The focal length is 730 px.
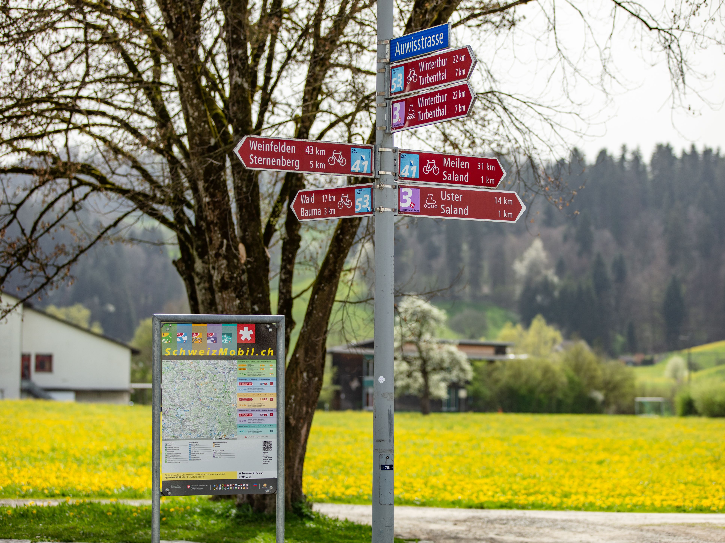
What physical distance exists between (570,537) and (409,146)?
581 cm

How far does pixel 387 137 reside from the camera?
5743 mm

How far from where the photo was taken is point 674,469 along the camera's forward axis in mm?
20725

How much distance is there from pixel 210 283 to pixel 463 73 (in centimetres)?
631

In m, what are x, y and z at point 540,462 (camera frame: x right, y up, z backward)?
(5.57, -5.99, -22.76)

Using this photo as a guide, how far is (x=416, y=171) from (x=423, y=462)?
1751cm

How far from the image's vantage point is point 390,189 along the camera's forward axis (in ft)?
18.6

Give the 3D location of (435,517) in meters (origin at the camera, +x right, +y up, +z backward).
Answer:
(1.20, -4.03, -11.93)

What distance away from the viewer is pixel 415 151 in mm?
5827

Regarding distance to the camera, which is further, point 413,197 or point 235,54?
point 235,54

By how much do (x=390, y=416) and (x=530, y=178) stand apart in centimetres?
563

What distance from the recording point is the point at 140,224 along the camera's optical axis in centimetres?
1153

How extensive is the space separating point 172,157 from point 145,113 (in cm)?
97

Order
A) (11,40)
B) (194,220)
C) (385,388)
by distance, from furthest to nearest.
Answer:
(194,220) → (11,40) → (385,388)

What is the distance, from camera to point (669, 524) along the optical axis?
10774 millimetres

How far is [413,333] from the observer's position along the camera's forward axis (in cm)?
1125

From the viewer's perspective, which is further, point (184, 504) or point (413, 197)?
point (184, 504)

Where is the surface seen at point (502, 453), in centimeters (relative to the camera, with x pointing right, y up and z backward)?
(497, -644, -2571)

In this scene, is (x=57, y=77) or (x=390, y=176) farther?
(x=57, y=77)

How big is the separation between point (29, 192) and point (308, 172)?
607cm

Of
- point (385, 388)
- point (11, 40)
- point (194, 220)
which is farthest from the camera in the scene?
point (194, 220)

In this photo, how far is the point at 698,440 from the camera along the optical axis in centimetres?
3061

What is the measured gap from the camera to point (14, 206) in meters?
10.4
